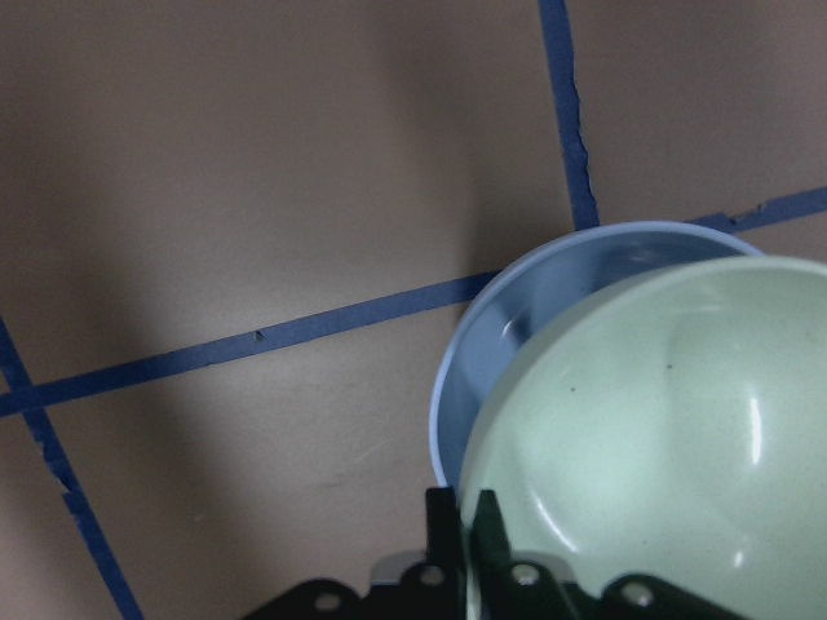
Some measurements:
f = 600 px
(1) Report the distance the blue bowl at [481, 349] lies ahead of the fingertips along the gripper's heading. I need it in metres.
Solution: Approx. 0.091 metres
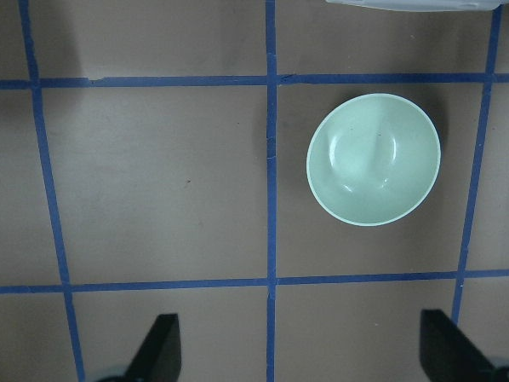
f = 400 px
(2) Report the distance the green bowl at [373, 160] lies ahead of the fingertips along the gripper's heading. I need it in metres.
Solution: Approx. 0.294 metres
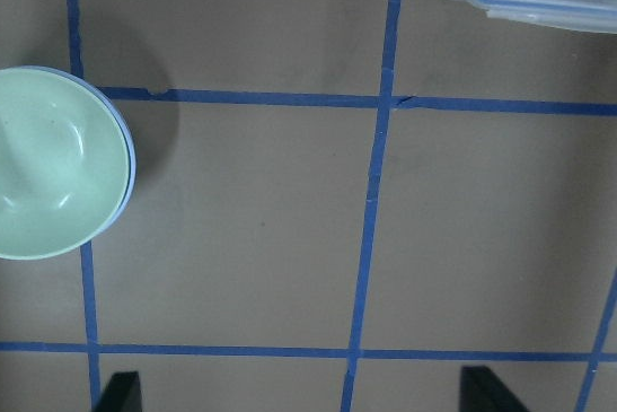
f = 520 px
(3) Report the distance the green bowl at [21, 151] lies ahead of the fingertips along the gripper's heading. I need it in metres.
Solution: Approx. 0.257 metres
